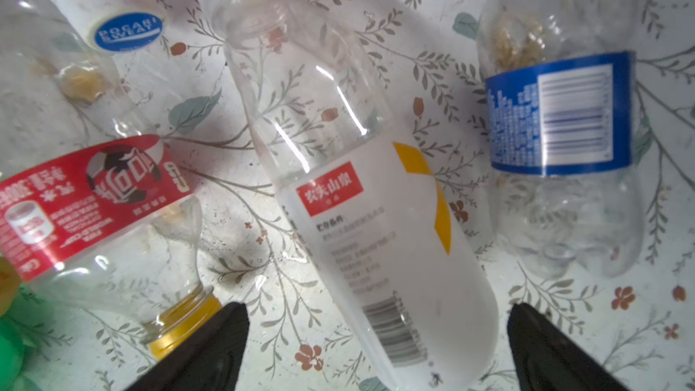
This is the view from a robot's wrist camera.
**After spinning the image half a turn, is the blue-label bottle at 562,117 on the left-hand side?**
Yes

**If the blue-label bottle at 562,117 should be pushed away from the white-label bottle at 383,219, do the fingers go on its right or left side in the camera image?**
Left

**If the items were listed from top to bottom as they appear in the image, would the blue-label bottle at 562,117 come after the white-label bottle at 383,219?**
No

